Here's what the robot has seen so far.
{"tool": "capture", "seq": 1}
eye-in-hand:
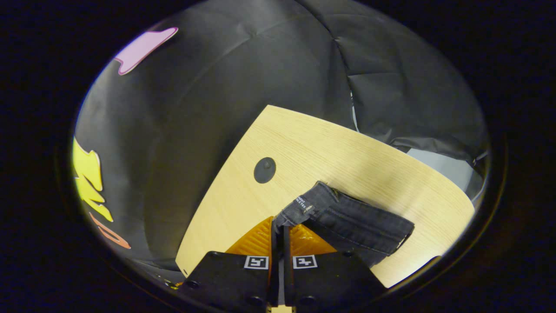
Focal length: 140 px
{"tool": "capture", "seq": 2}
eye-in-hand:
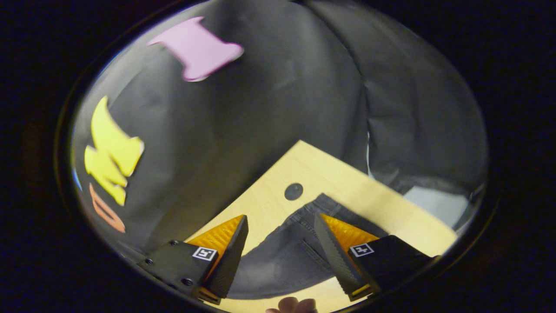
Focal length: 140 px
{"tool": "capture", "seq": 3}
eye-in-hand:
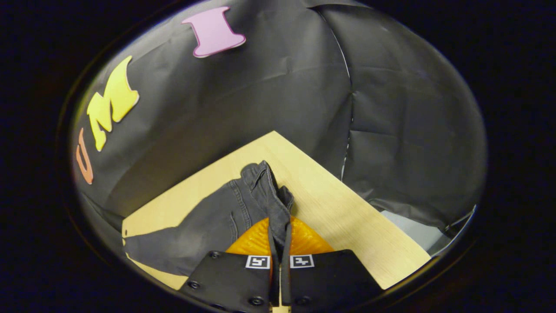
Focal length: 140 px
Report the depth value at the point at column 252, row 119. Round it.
Close to 44 centimeters.
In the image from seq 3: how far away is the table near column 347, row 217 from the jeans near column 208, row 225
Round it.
That's roughly 25 centimeters.
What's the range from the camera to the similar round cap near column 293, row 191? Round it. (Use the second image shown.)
About 36 centimeters.
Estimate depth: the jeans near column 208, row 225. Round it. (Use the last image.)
The jeans near column 208, row 225 sits about 23 centimeters away.
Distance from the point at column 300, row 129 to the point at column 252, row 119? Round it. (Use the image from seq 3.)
Estimated: 19 centimeters.
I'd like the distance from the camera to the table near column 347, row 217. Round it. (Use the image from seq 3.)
I'd say 16 centimeters.
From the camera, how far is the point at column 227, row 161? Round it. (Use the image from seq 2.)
Approximately 39 centimeters.
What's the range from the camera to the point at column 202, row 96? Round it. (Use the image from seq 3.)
32 centimeters or so.
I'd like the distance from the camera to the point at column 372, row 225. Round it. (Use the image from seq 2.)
18 centimeters from the camera.
